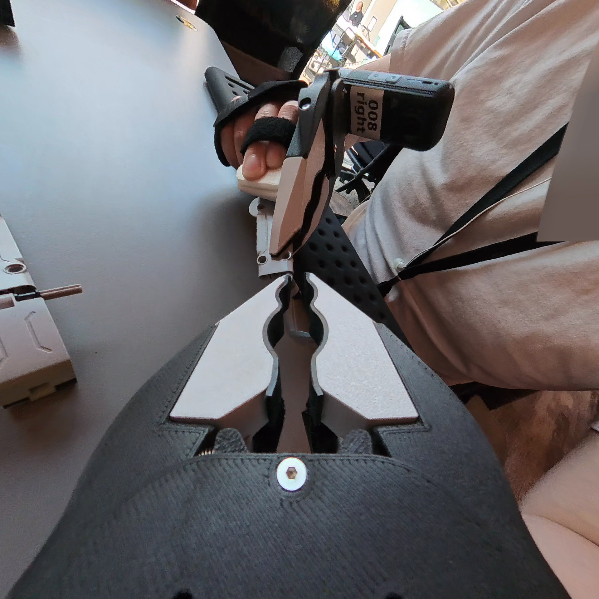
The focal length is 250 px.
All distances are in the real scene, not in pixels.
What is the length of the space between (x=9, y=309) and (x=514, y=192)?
1.179 ft

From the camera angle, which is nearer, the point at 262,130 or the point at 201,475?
the point at 201,475

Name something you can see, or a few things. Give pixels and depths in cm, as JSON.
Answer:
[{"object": "beige block", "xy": [22, 340], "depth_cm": 10.3}, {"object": "short rod", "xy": [61, 290], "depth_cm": 12.0}, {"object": "black perforated strap", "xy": [340, 269], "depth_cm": 25.9}, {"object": "grey table", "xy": [113, 146], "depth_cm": 21.6}]

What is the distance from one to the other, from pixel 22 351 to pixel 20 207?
0.107 metres

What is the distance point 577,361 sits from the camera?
0.712 feet

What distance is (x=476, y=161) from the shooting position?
25.2cm

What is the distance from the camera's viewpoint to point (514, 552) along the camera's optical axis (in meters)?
0.043

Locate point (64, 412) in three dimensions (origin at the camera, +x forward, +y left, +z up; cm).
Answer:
(11.6, 10.8, -5.2)

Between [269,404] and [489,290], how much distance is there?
0.267 meters

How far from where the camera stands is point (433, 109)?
0.183 m

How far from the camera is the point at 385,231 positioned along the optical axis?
0.327 m

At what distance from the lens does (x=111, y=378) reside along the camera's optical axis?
131mm

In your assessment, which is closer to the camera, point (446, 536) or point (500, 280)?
point (446, 536)

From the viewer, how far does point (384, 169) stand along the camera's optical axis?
1.791 meters

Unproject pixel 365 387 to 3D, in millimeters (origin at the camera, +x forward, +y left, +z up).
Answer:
(72, -19, -25)

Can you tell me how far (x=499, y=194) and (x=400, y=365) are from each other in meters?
0.251

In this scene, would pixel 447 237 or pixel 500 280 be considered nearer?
pixel 500 280

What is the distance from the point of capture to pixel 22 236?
14.4 centimetres
